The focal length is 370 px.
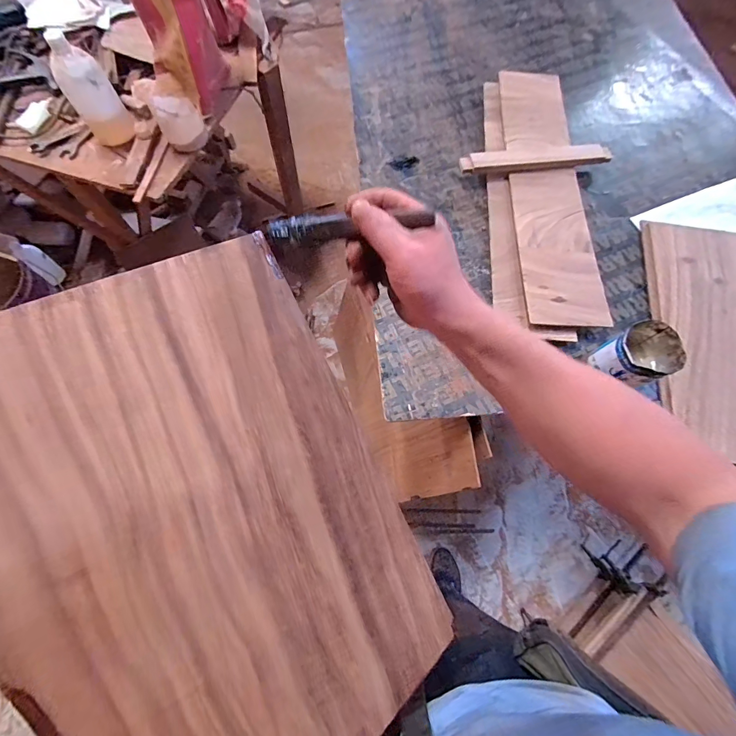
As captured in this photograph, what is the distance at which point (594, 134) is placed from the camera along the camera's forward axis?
0.826 m

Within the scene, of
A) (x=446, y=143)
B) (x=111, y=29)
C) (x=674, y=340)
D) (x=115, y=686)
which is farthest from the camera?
(x=111, y=29)

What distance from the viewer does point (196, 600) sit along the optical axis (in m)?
0.281

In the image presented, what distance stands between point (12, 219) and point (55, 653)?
7.502 ft

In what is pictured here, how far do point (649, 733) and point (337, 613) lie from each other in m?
0.229

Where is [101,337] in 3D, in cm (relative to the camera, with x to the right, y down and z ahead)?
(-19.5, -2.3, 26.9)

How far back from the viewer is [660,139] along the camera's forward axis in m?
0.814

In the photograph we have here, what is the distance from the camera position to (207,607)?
11.17 inches

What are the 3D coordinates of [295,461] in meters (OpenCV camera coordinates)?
(-0.064, 0.083, 0.327)

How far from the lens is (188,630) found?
0.909 ft

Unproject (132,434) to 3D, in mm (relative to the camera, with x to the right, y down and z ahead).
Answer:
(-174, 49, 272)

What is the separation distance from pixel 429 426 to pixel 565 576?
2.855 ft

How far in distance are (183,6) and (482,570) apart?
5.419 feet

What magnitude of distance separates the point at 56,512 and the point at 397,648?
32.2 cm

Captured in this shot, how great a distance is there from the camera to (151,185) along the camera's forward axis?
2.755 ft

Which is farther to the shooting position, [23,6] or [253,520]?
[23,6]

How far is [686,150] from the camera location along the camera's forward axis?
80.1 cm

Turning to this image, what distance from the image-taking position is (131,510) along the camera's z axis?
0.872 feet

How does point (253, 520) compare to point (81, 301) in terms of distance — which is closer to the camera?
point (81, 301)

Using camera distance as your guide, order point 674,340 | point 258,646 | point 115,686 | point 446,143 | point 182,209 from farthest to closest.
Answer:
point 182,209
point 446,143
point 674,340
point 258,646
point 115,686

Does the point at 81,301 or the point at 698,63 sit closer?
the point at 81,301

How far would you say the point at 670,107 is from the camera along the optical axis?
832 millimetres

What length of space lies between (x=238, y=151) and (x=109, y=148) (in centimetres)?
97.6
